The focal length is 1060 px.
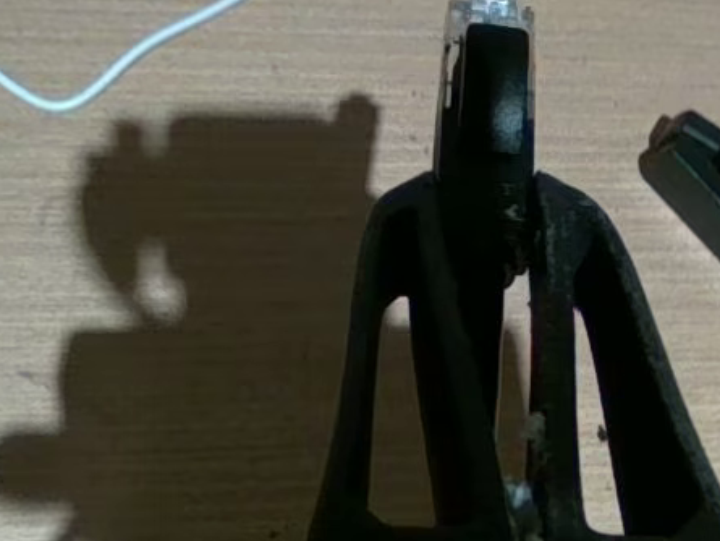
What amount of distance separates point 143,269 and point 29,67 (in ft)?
0.22

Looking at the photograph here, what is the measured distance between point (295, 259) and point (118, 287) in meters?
0.05

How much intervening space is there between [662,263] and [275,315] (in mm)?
112

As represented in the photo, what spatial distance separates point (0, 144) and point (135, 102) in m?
0.04

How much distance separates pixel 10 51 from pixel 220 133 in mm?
64

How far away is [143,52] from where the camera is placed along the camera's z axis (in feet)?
0.99

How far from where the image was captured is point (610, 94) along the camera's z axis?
1.028 ft

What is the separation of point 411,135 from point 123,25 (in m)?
0.09

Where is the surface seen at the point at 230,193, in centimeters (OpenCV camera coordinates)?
(-3.6, -2.1, 29.1)

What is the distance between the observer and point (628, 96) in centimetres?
31.4

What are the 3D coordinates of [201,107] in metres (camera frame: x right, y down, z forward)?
(-0.045, -0.046, 0.298)

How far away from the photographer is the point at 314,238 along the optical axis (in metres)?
0.29

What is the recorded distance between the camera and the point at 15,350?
0.899 feet

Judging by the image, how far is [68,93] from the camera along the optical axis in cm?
29.5

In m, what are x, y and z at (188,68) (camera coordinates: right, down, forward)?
(-0.049, -0.058, 0.301)

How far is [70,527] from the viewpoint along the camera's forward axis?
0.26 metres

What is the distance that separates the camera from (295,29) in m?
0.31

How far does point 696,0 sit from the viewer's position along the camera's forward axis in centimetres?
32.7
